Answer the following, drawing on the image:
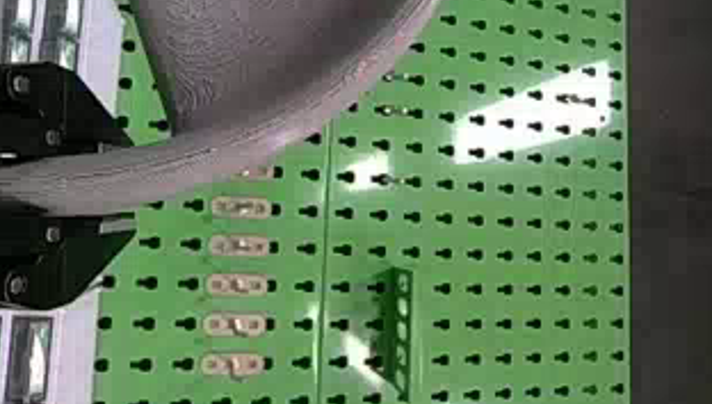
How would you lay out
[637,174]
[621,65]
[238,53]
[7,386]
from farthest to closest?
[637,174] → [621,65] → [7,386] → [238,53]

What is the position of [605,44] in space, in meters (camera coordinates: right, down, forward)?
(0.406, -0.257, 0.811)

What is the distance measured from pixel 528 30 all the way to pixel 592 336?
1.578 feet

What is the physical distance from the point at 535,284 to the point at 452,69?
1.120 feet

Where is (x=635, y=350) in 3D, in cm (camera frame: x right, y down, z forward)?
(47.9, 25.5, 87.2)

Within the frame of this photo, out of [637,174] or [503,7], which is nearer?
[503,7]

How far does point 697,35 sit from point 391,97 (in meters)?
0.66

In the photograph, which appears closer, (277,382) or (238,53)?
(238,53)

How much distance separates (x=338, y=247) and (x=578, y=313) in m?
0.39

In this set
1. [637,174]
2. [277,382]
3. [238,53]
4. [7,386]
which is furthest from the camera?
[637,174]

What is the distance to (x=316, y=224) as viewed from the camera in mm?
662

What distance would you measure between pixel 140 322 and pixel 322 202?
0.28m

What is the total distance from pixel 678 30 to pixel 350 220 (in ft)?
2.45

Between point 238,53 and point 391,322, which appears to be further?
point 391,322

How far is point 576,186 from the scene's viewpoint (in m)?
0.78

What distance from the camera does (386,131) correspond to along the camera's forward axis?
69.7 centimetres

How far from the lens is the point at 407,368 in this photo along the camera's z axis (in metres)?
0.61

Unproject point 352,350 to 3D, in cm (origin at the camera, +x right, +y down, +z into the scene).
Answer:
(-0.6, 19.8, 66.7)

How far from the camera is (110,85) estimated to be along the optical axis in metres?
0.56

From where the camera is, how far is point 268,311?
2.095 ft

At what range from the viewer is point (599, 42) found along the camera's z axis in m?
0.81

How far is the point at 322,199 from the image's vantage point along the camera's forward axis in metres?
0.67

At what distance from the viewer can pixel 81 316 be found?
0.50 m
